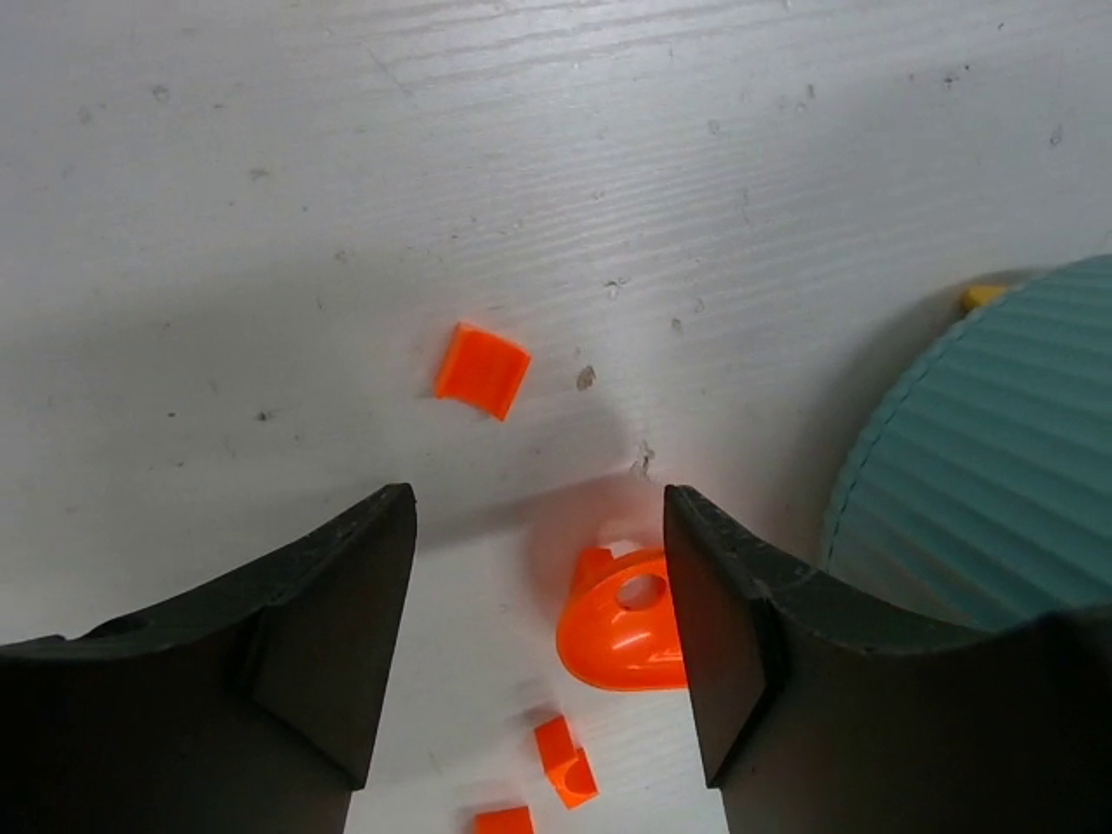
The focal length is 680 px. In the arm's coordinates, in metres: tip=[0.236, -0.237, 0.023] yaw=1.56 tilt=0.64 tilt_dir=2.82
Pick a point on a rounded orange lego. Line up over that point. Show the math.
Rounded orange lego: at (622, 624)
Going straight down, the gripper lands at: (524, 479)
Offset right in the image ≈ 0.022 m
Offset up in the image ≈ -0.038 m
Image right, in the arm's axes = (cos(yaw), sin(yaw)) = (cos(1.56), sin(1.56)) = (0.011, 1.000)
Image up, in the arm's axes = (-sin(yaw), cos(yaw)) = (-1.000, 0.011)
Move = offset right * image right + offset up * image up = 0.022 * (0.011, 1.000) + (-0.038) * (-1.000, 0.011) = (0.038, 0.022) m
New position = tip + move = (0.236, -0.237) + (0.038, 0.022) = (0.274, -0.215) m
Distance to move = sqrt(0.038^2 + 0.022^2) = 0.044 m
Lined up already (within 0.02 m)? 0.044 >= 0.02, so no
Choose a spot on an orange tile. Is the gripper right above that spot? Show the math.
Orange tile: at (482, 370)
Going straight down, the gripper lands at: (524, 479)
Offset right in the image ≈ -0.009 m
Offset up in the image ≈ 0.028 m
Image right, in the arm's axes = (cos(yaw), sin(yaw)) = (cos(1.56), sin(1.56)) = (0.011, 1.000)
Image up, in the arm's axes = (-sin(yaw), cos(yaw)) = (-1.000, 0.011)
Move = offset right * image right + offset up * image up = -0.009 * (0.011, 1.000) + 0.028 * (-1.000, 0.011) = (-0.028, -0.009) m
New position = tip + move = (0.236, -0.237) + (-0.028, -0.009) = (0.208, -0.246) m
Distance to move = sqrt((-0.028)^2 + (-0.009)^2) = 0.029 m
Lined up (within 0.02 m)? 0.029 >= 0.02, so no
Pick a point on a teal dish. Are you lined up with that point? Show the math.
Teal dish: at (991, 469)
Going straight down, the gripper lands at: (524, 479)
Offset right in the image ≈ 0.077 m
Offset up in the image ≈ 0.015 m
Image right, in the arm's axes = (cos(yaw), sin(yaw)) = (cos(1.56), sin(1.56)) = (0.011, 1.000)
Image up, in the arm's axes = (-sin(yaw), cos(yaw)) = (-1.000, 0.011)
Move = offset right * image right + offset up * image up = 0.077 * (0.011, 1.000) + 0.015 * (-1.000, 0.011) = (-0.014, 0.077) m
New position = tip + move = (0.236, -0.237) + (-0.014, 0.077) = (0.222, -0.160) m
Distance to move = sqrt((-0.014)^2 + 0.077^2) = 0.078 m
Lined up (within 0.02 m)? 0.078 >= 0.02, so no
